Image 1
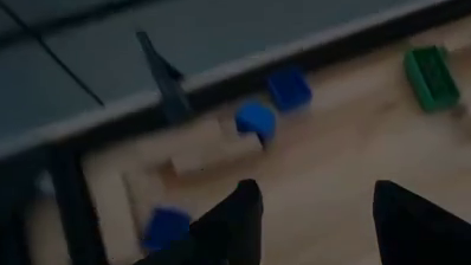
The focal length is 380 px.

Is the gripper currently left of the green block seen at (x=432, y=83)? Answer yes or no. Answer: Yes.
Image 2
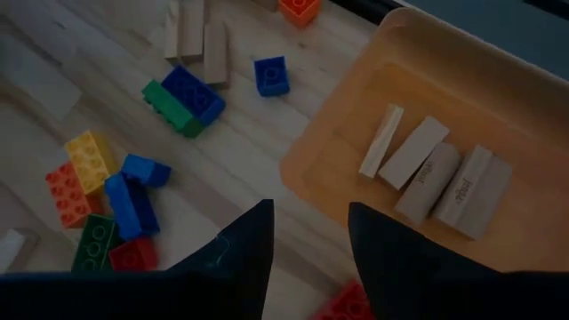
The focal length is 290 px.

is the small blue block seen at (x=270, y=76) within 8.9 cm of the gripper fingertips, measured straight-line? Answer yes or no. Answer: No.
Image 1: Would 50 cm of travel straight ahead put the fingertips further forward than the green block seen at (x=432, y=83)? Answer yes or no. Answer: Yes.
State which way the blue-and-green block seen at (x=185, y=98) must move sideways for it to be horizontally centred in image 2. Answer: Right.
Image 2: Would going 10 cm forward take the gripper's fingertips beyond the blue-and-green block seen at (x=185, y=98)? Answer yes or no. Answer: No.
